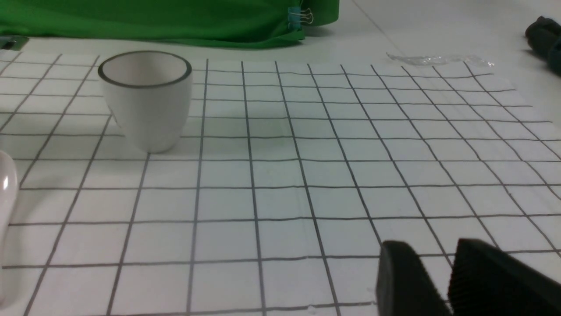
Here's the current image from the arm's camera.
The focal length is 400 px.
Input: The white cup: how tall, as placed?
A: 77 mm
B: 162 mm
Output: A
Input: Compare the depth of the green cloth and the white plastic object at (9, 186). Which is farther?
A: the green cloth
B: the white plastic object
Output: A
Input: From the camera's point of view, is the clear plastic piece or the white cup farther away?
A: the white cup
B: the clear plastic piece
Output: B
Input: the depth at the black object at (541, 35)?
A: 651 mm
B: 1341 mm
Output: A
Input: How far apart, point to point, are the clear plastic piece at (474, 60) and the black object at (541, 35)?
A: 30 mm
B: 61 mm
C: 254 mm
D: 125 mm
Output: D
